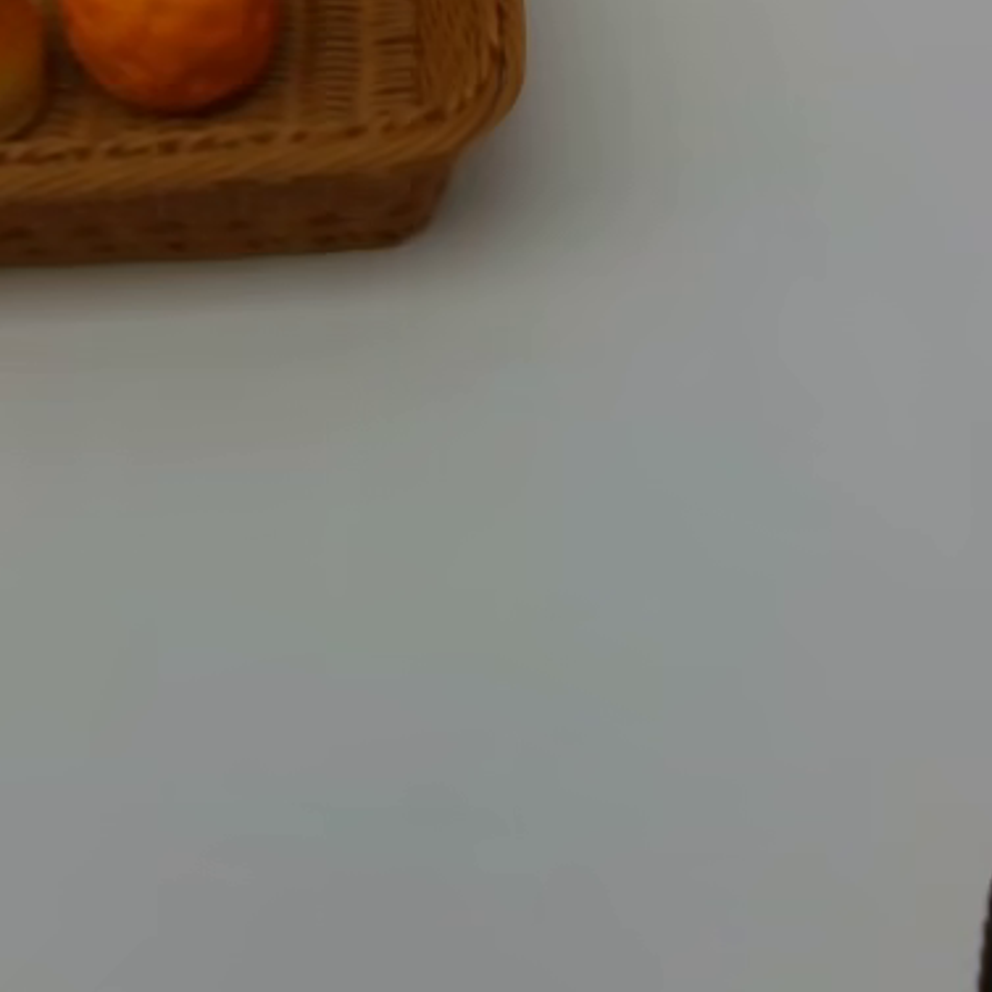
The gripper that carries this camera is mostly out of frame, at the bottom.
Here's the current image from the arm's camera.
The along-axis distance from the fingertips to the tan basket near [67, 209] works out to 390 millimetres.
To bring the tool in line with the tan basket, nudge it left.
